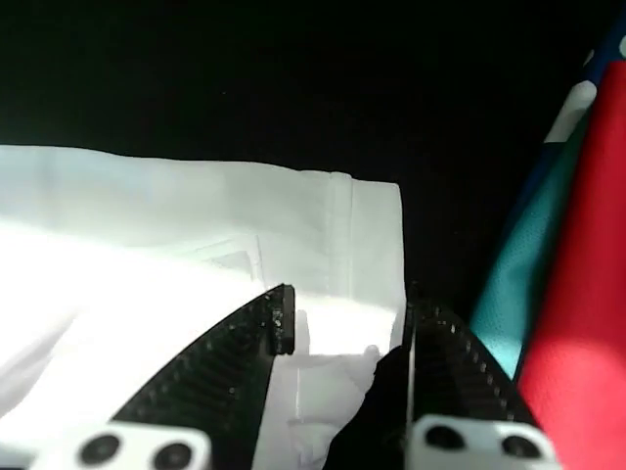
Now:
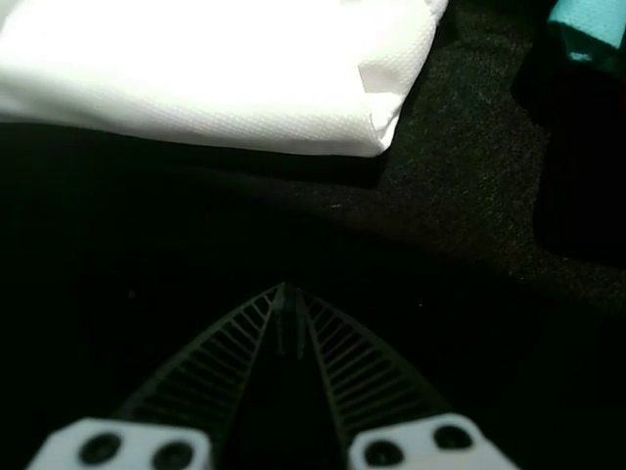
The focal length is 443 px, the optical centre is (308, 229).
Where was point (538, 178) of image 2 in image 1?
hidden
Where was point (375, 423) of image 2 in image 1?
on the gripper
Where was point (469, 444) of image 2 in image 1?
on the gripper
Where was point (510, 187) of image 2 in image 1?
hidden
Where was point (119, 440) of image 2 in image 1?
on the gripper
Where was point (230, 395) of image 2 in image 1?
on the gripper
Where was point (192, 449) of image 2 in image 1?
on the gripper
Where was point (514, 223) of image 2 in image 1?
out of view
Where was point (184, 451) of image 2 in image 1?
on the gripper
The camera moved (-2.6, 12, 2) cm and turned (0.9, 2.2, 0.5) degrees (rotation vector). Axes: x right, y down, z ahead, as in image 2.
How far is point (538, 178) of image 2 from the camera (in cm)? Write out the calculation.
In image 1: hidden, so can't triangulate
Depth by eye ≈ 18.0 cm
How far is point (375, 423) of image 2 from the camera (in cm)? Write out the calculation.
In image 1: it moves with the camera, so can't triangulate
Depth by eye ≈ 8.3 cm
